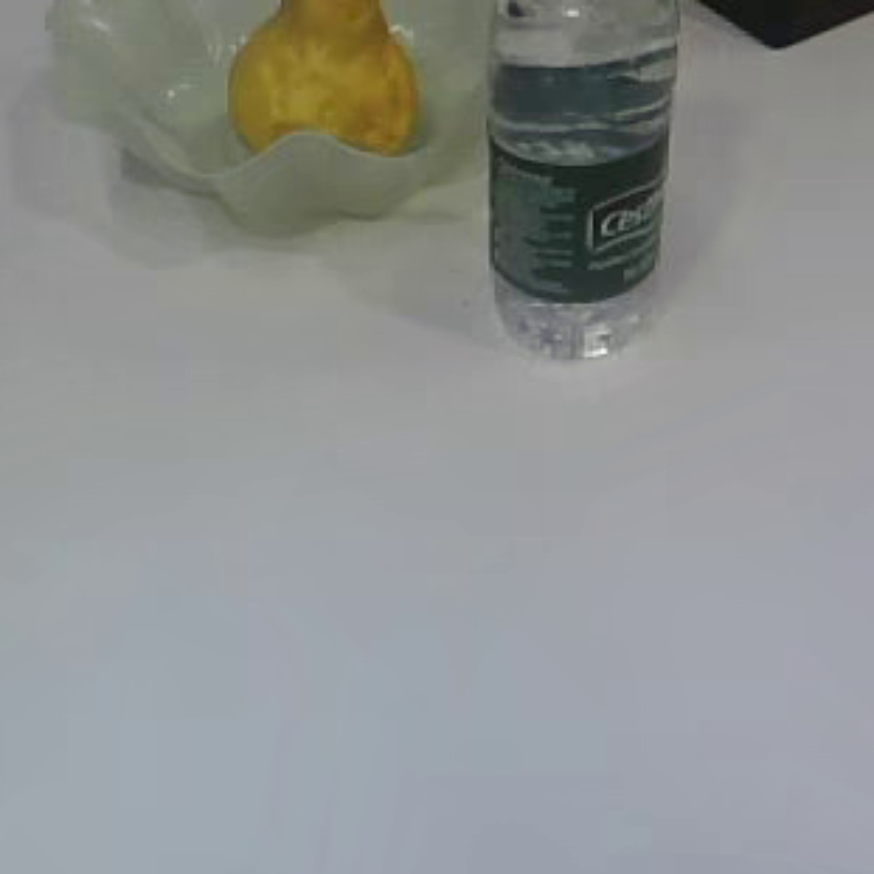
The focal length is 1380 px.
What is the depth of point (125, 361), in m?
0.52
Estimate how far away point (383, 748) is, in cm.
40.4
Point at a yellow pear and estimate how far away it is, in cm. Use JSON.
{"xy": [324, 68], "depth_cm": 53.4}
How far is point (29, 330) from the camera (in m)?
0.54
